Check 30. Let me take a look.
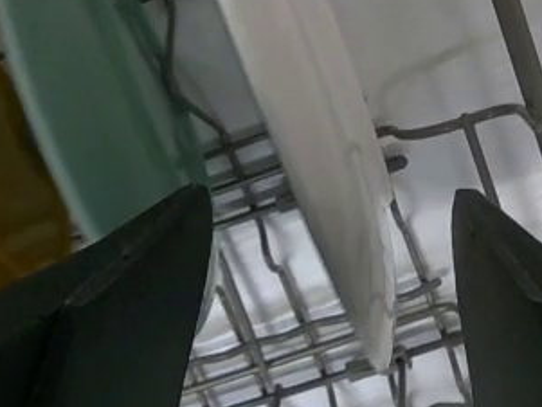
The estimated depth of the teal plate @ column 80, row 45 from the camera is 7.2 inches.
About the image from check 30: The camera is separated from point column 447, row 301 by 12.2 inches.
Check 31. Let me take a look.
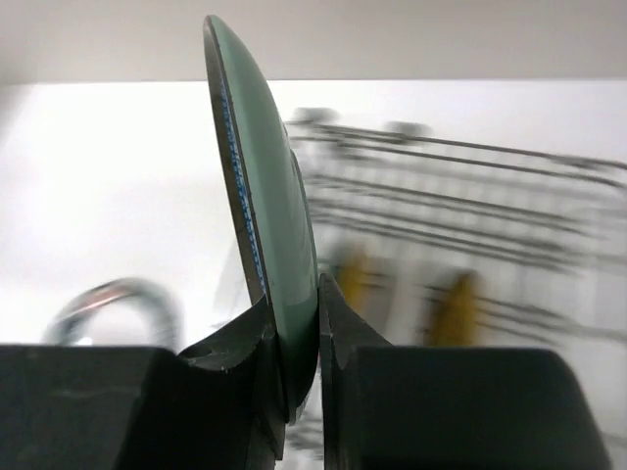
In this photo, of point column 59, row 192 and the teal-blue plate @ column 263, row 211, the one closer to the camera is the teal-blue plate @ column 263, row 211.
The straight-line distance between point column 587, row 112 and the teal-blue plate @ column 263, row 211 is 22.8 inches.
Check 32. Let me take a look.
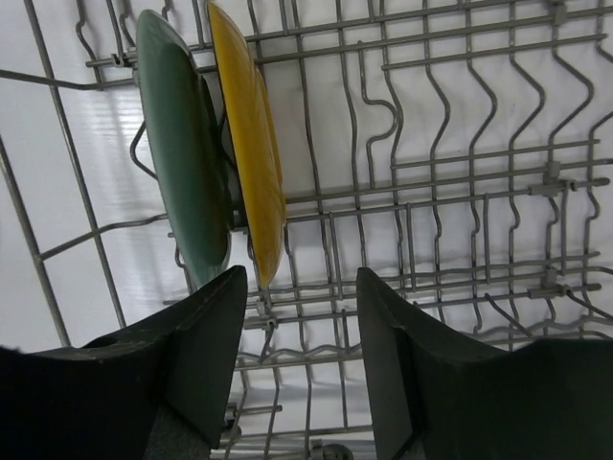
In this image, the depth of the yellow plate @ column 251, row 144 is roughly 5.9 inches.
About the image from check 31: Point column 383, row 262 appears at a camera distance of 19.6 inches.
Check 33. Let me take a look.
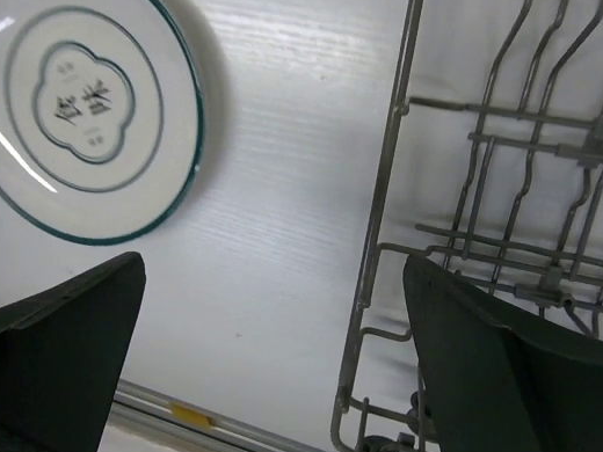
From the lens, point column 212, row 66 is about 10.6 inches away.
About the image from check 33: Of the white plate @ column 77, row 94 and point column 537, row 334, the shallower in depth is point column 537, row 334.
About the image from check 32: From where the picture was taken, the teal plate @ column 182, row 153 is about 6.0 inches away.
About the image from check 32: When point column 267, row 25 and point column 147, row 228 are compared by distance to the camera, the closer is point column 267, row 25.
